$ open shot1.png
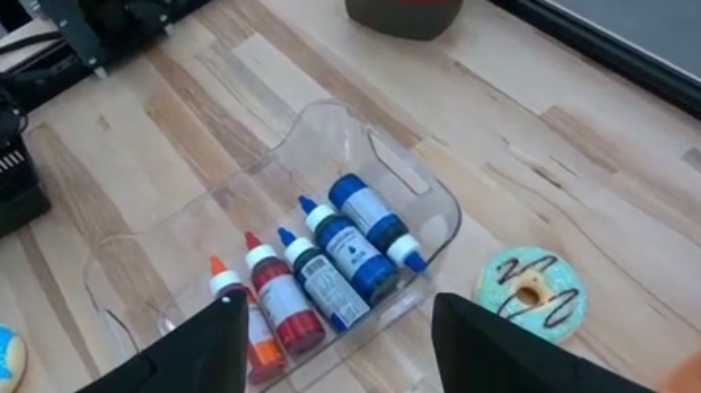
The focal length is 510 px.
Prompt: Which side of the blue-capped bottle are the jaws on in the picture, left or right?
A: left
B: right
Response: A

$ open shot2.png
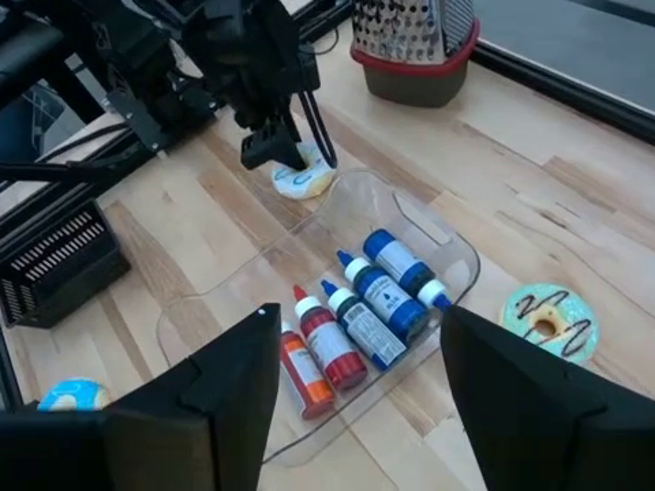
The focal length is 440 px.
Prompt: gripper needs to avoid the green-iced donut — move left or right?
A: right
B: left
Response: B

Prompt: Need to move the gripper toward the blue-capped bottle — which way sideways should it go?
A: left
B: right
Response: B

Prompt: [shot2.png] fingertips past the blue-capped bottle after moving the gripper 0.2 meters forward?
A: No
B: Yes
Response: A

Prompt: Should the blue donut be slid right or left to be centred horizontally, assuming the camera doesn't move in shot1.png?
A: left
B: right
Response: A

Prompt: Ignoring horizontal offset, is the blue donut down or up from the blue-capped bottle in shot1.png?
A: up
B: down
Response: B

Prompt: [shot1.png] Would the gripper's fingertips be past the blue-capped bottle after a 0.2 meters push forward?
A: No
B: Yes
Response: A

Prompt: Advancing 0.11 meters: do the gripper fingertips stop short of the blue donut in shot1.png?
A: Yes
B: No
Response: A

